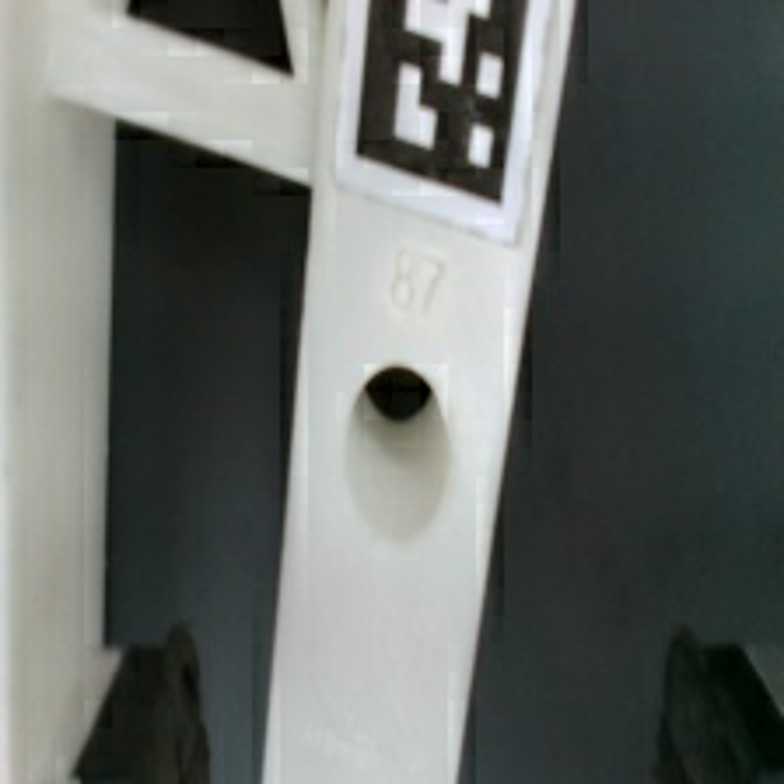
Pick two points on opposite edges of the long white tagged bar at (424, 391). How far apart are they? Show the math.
Physical size ≈ 3.1 cm
Edge pixels: (299, 379), (508, 400)
Size in pixels = √((508 − 299)² + (400 − 379)²) = 210 px
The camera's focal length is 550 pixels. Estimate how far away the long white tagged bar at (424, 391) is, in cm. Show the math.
Depth = focal length × physical size / size in pixels = 550 × 3.1 / 210 = 8.1 cm
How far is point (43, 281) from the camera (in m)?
0.08
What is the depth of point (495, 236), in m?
0.08
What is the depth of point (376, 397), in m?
0.11
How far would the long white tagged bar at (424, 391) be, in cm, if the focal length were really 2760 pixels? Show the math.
Depth = focal length × physical size / size in pixels = 2760 × 3.1 / 210 = 40.7 cm
